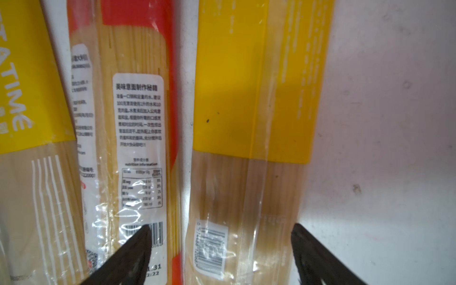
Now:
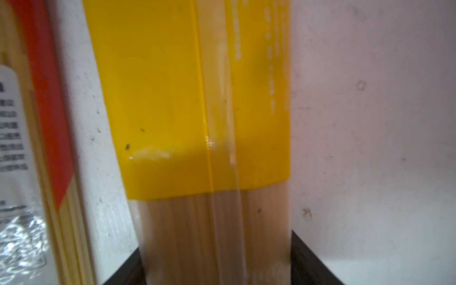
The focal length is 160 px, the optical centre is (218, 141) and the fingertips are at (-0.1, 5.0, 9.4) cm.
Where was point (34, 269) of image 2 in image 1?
[156, 209]
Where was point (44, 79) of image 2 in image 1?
[173, 83]
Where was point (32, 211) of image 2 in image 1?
[160, 167]
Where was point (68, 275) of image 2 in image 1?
[170, 217]
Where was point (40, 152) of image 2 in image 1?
[167, 130]
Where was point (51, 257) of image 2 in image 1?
[165, 202]
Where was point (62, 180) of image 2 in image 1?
[174, 150]
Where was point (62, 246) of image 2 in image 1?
[170, 197]
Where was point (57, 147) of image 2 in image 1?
[174, 128]
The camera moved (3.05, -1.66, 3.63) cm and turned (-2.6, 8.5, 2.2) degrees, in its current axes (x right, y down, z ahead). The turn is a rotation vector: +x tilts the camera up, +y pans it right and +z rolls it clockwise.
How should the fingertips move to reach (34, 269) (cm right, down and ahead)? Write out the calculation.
In image 1: (156, 209)
Lens distortion: small
Corrected for the turn = (156, 209) rotated by (2.6, -8.5, -2.2) degrees = (131, 208)
Disparity in x = 131 - 34 = 97 px
Pixels from centre = 131 - 218 = -87 px
Depth = (focal length · move right - pixels from centre · move ahead) / disparity = (160 · 3.05 - (-87) · 3.63) / 97 = (488 - (-315.81)) / 97 = 803.81 / 97 = 8.3 cm
Right of the camera ≈ -9.6 cm
Down from the camera ≈ 6.3 cm
Offset = (right, down, depth) - fingertips = (-9.6, 6.3, 8.3) - (-0.1, 5.0, 9.4) = (-9.5, 1.3, -1.1) cm
If I closed now, would that point be between the fingertips? no
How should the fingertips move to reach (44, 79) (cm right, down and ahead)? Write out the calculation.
In image 1: (173, 83)
Lens distortion: small
Corrected for the turn = (173, 83) rotated by (2.6, -8.5, -2.2) degrees = (142, 73)
Disparity in x = 142 - 44 = 98 px
Pixels from centre = 142 - 218 = -76 px
Depth = (focal length · move right - pixels from centre · move ahead) / disparity = (160 · 3.05 - (-76) · 3.63) / 98 = (488 - (-275.88)) / 98 = 763.88 / 98 = 7.8 cm
Right of the camera = (x - centre x) · depth / focal length = (44 - 218) · 7.8 / 160 = -8.5 cm
Down from the camera = (y - centre y) · depth / focal length = (79 - 141) · 7.8 / 160 = -3.0 cm
Offset = (right, down, depth) - fingertips = (-8.5, -3.0, 7.8) - (-0.1, 5.0, 9.4) = (-8.4, -8.0, -1.6) cm
If I closed now, would that point be between the fingertips? no
